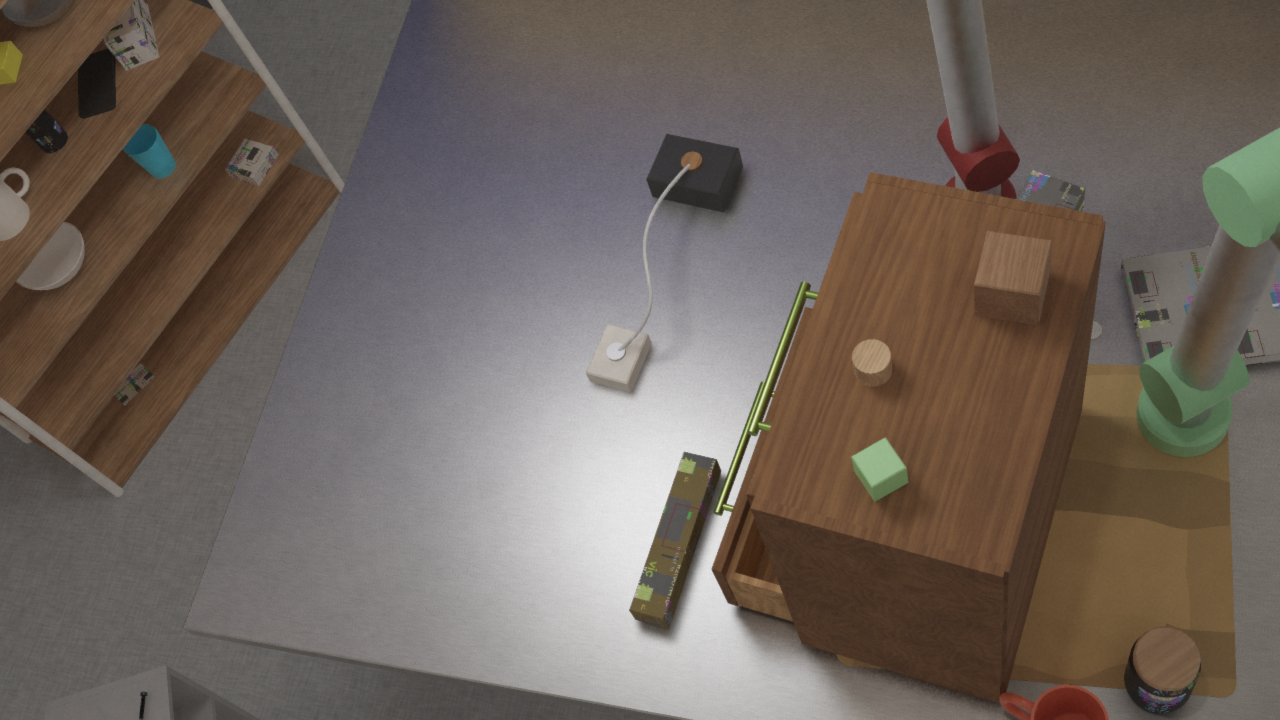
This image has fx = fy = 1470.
depth order the block at (1012, 278) vs the mug at (1057, 705) - farther: the mug
the jar at (1162, 669) z-depth: 4.8 feet
greater camera distance (the cube at (880, 469), the surface at (614, 715)): the surface at (614, 715)
the surface at (839, 322) z distance from camera: 4.4 feet
range the block at (1012, 278) to the cube at (880, 469): 0.7 feet
the jar at (1162, 669) ↔ the surface at (1179, 383) distance: 1.0 feet
